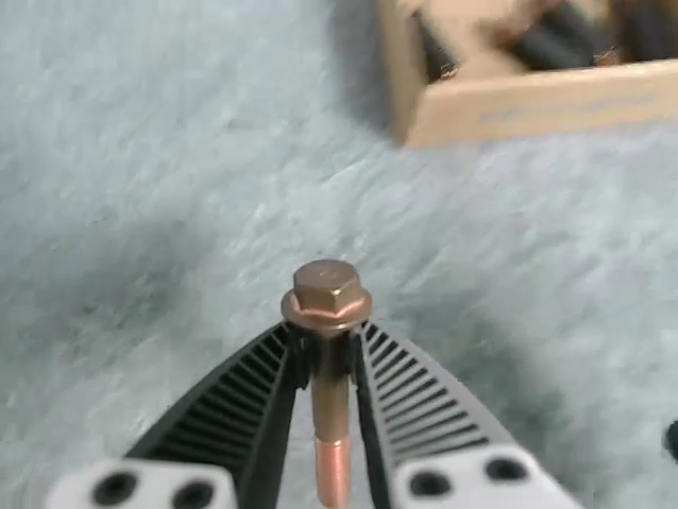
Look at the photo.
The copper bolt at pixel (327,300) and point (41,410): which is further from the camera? Point (41,410) is the more distant one.
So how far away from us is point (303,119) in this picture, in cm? I'd estimate 25.0 centimeters.
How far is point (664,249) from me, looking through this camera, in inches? Looks like 9.4 inches.
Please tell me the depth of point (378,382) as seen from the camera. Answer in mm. 101 millimeters, roughly.
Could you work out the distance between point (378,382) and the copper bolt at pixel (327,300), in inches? Straight line: 1.0 inches.
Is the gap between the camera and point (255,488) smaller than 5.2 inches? yes
